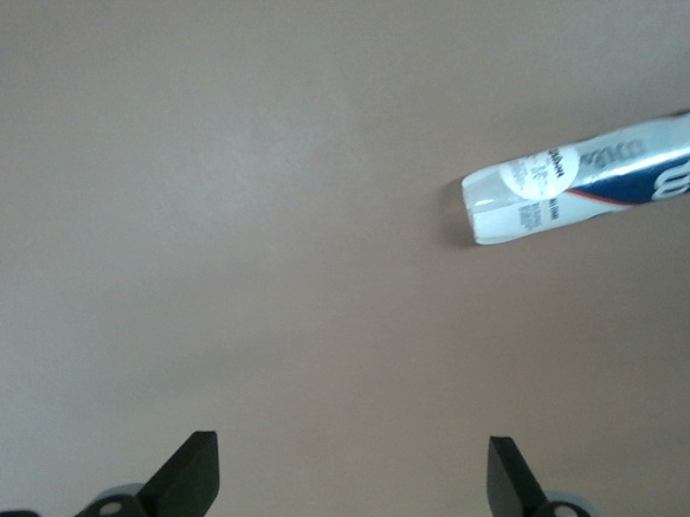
The can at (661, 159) is located 384 millimeters from the end effector's fingertips.
